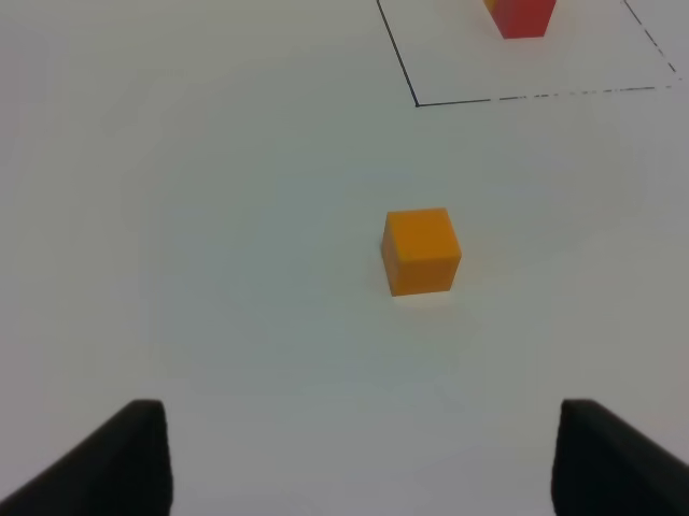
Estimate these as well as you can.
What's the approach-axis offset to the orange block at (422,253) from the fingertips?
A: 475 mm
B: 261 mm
B
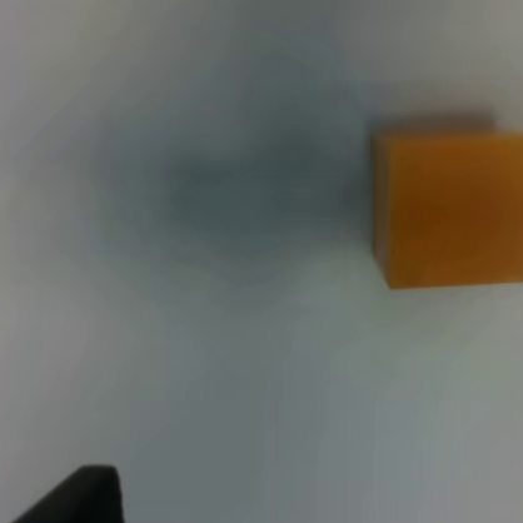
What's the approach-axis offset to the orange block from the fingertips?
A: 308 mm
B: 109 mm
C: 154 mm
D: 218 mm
B
